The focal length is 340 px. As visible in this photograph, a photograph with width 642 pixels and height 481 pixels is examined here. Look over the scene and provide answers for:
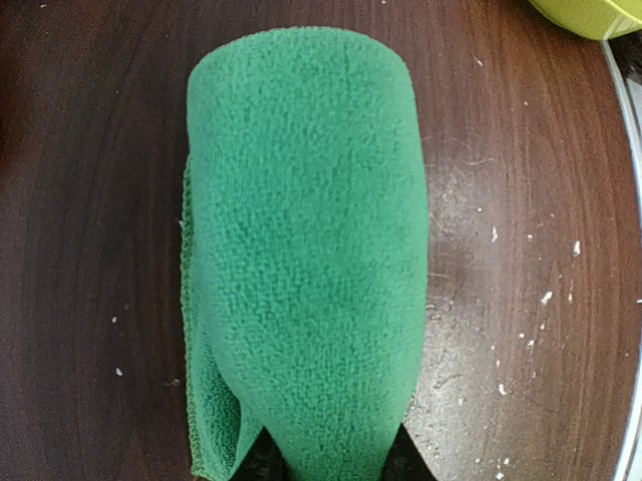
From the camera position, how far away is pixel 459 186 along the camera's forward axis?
0.13m

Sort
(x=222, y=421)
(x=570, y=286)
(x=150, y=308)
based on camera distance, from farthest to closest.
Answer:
(x=570, y=286)
(x=150, y=308)
(x=222, y=421)

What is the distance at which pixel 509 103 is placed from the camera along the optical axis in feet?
0.46

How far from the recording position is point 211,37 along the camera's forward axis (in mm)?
127

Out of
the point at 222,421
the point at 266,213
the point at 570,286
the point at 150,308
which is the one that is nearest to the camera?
the point at 266,213

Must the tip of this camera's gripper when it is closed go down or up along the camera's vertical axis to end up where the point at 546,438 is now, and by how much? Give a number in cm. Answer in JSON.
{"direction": "down", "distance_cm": 4.2}

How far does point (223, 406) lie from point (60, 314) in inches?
3.37

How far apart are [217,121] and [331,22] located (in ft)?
0.36

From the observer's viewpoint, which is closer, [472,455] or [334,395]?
[334,395]

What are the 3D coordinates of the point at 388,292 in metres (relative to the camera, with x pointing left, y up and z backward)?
(-0.012, -0.008, -0.067)

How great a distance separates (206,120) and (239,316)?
0.04m

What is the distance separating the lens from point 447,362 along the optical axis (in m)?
0.12

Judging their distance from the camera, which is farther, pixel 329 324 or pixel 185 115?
pixel 185 115

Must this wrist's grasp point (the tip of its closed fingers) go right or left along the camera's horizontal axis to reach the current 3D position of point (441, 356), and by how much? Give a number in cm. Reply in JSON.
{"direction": "right", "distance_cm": 4.4}

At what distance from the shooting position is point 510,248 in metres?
0.13

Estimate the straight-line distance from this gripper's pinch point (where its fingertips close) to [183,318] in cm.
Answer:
6.6

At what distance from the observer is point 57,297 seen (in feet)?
0.36

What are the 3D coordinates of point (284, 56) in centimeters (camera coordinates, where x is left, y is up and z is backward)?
(0.9, 3.8, -5.9)

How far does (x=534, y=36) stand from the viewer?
14.8cm

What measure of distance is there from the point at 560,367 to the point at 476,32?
0.18 meters

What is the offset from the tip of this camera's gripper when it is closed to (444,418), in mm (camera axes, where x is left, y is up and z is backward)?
(-47, -17, -30)

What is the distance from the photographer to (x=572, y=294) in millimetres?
135

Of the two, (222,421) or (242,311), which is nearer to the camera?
(242,311)

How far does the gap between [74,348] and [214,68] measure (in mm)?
123

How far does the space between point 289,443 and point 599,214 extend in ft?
0.60

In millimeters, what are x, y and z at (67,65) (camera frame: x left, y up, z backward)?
(133, 94, -118)

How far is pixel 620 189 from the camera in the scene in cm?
14.6
